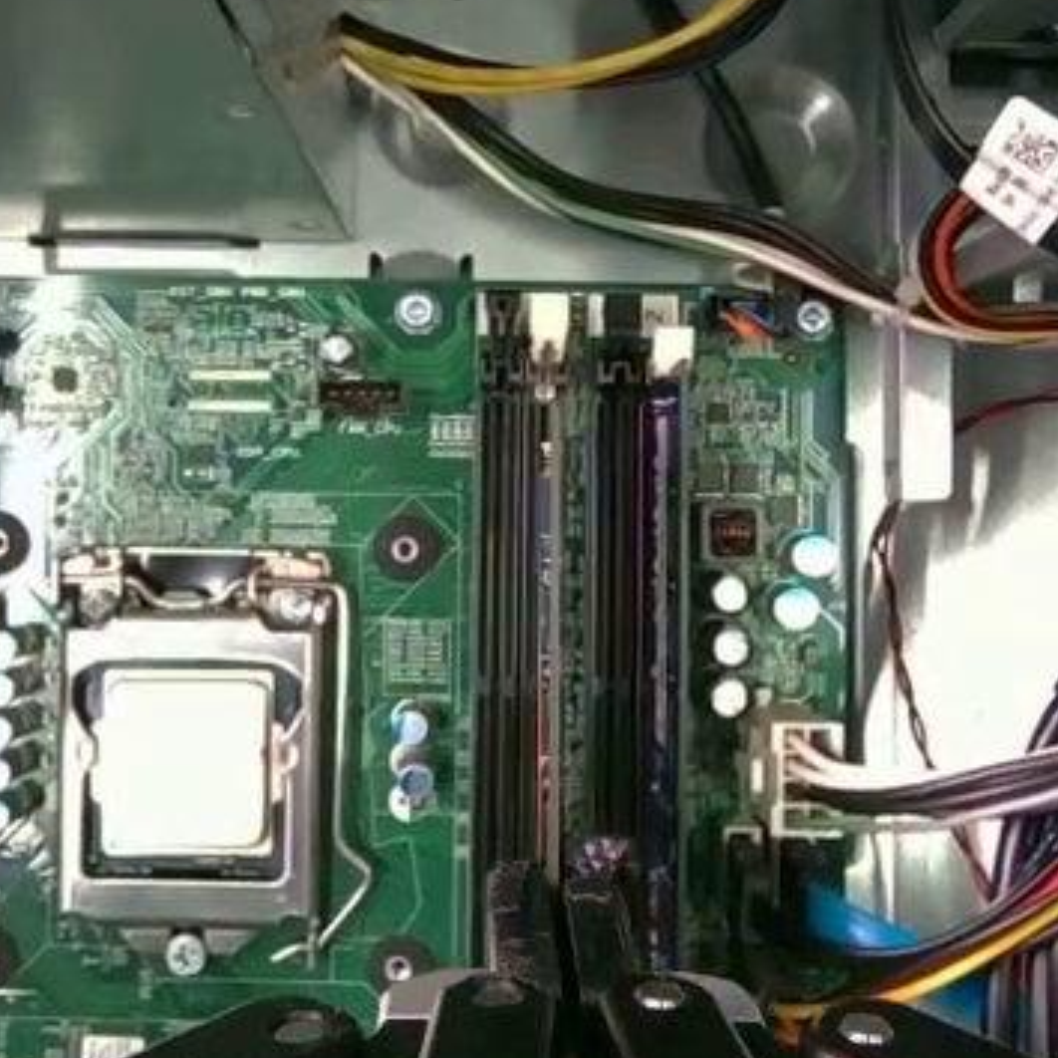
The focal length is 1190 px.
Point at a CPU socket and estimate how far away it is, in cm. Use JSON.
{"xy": [204, 656], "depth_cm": 21.1}
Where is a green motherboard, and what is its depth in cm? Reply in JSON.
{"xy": [64, 667], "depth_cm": 21.2}
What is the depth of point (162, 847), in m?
0.21
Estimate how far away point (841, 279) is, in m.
0.21
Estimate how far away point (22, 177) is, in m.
0.19
